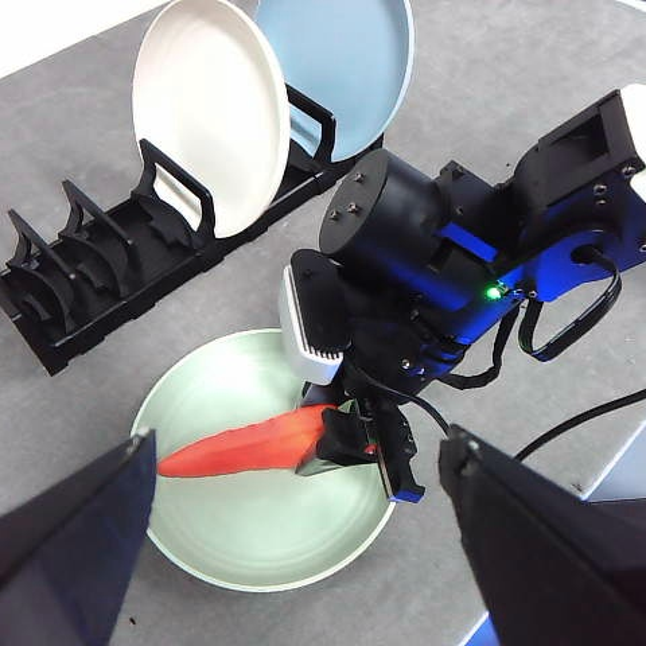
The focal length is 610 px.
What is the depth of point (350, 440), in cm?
35.5
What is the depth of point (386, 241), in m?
0.285
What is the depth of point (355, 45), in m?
0.594
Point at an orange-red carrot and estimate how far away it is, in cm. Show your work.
Position in the image: (273, 443)
Edge pixels: (242, 427), (254, 468)
Span in pixels = sqrt((254 - 242)**2 + (468 - 427)**2) = 43 px
True span ~ 2.9 cm
Distance from the camera = focal length * true span / span in pixels = 610 * 2.9 / 43 = 41.1 cm
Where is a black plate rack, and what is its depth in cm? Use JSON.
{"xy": [109, 276], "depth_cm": 54.4}
